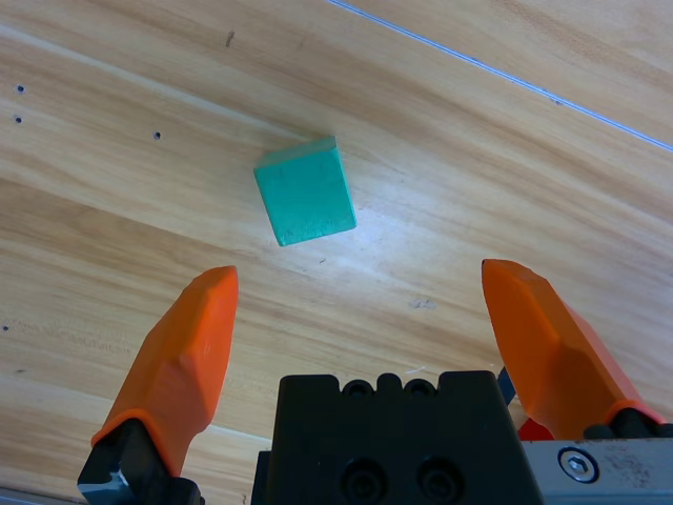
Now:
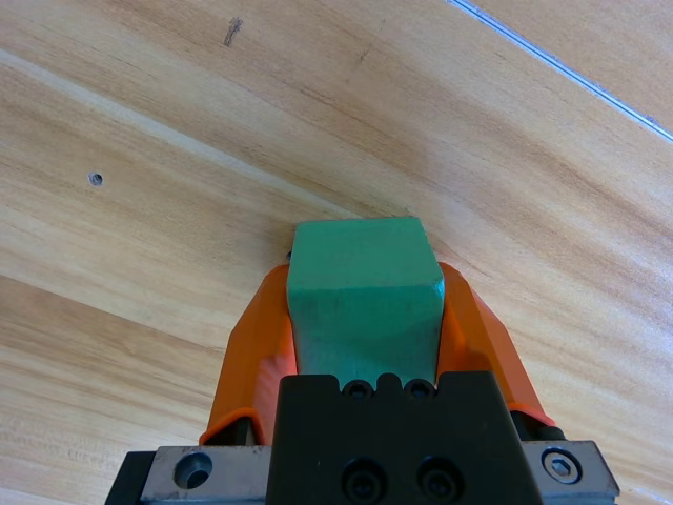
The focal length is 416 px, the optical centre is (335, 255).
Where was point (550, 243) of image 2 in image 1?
[438, 146]
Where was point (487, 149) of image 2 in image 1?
[383, 89]
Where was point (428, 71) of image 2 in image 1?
[339, 47]
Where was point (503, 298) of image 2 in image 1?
[418, 190]
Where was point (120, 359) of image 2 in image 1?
[172, 266]
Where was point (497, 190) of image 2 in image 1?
[396, 114]
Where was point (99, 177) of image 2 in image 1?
[158, 134]
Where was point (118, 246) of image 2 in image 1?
[170, 179]
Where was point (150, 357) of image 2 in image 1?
[192, 262]
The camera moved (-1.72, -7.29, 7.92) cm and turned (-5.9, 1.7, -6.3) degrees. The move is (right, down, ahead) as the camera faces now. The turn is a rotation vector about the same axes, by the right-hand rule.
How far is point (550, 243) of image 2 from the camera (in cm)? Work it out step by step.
Same point in image 1: (438, 146)
Lens distortion: small
Without the rotation = (438, 146) rotated by (5.9, -1.7, 6.3) degrees = (442, 112)
Parallax in y = 112 - 243 = -131 px
Pixels from centre = 112 - 255 = -143 px
Depth = (focal length * move down - pixels from centre * move ahead) / parallax = (416 * (-7.29) - (-143) * 7.92) / (-131) = (-3032.64 - (-1132.56)) / (-131) = -1900.08 / (-131) = 14.5 cm
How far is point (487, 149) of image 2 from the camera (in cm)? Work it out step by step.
Same point in image 1: (383, 89)
Lens distortion: small
Without the rotation = (383, 89) rotated by (5.9, -1.7, 6.3) degrees = (394, 44)
Parallax in y = 44 - 149 = -105 px
Pixels from centre = 44 - 255 = -211 px
Depth = (focal length * move down - pixels from centre * move ahead) / parallax = (416 * (-7.29) - (-211) * 7.92) / (-105) = (-3032.64 - (-1671.12)) / (-105) = -1361.52 / (-105) = 13.0 cm
